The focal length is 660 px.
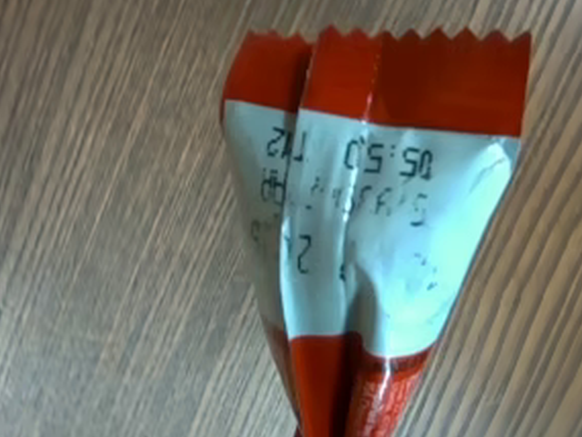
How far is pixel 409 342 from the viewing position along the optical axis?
7.1cm

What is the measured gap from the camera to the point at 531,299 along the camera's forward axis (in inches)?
9.02

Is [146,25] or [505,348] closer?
[146,25]

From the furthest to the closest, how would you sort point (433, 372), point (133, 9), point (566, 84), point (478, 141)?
point (433, 372) > point (566, 84) > point (133, 9) > point (478, 141)

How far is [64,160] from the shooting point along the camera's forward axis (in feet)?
0.557

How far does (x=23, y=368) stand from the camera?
18.5cm

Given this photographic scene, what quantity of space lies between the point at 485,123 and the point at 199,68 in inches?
4.52

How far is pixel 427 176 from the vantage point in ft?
0.228

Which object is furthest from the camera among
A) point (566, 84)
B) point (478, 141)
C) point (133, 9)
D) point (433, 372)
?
point (433, 372)

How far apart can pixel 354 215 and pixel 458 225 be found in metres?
0.011

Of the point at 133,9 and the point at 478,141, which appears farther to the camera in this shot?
the point at 133,9

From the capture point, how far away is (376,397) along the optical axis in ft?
0.237

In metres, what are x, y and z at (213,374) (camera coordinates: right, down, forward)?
(-0.023, 0.047, 0.202)

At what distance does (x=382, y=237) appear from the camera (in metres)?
0.070

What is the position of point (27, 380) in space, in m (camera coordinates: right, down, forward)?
(-0.071, 0.044, 0.186)

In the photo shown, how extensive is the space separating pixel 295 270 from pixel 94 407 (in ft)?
0.469

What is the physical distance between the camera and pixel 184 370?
0.652 ft

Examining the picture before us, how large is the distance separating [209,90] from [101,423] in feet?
0.333

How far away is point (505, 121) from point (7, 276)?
145 mm

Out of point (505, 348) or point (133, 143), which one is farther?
point (505, 348)

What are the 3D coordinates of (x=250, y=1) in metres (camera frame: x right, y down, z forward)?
(-0.010, -0.055, 0.169)

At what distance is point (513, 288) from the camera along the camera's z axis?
0.225 m
